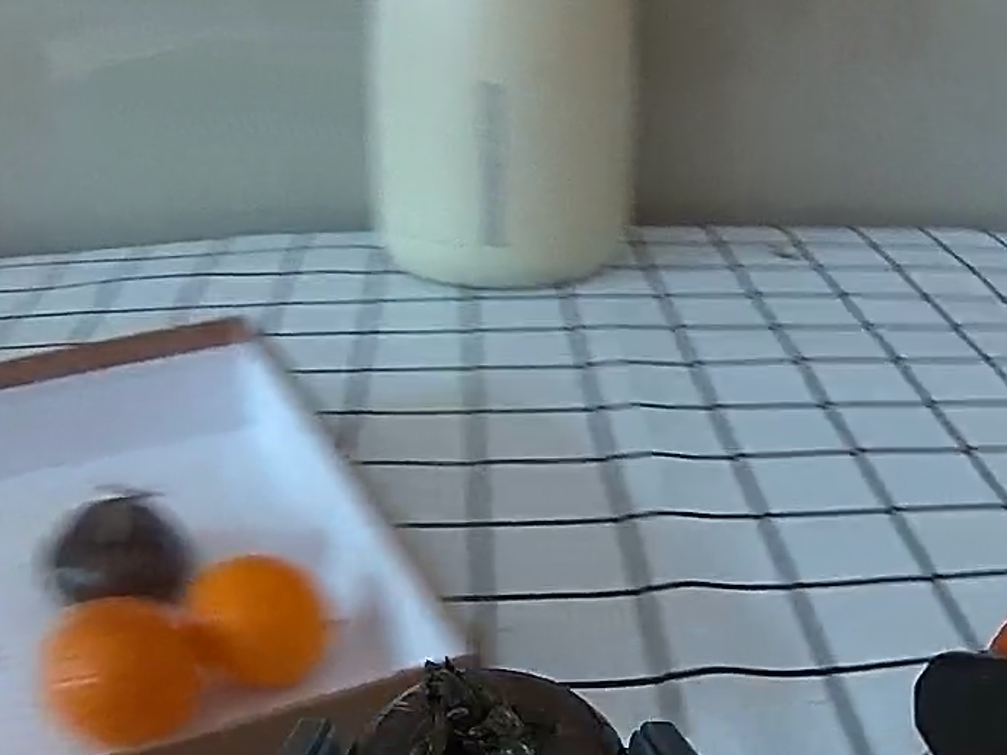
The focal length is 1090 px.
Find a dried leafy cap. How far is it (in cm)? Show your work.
Position in the image: (475, 732)
Edge pixels: (426, 722), (538, 744)
Apparent size = sqrt((538 - 426)**2 + (744 - 722)**2) = 114 px
Physical size ~ 1.4 cm
Depth = focal length * physical size / apparent size = 1090 * 1.4 / 114 = 13.4 cm
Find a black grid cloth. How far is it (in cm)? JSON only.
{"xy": [1000, 413], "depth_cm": 42.0}
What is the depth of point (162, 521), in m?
0.307
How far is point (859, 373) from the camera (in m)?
0.451
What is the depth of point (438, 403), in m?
0.431
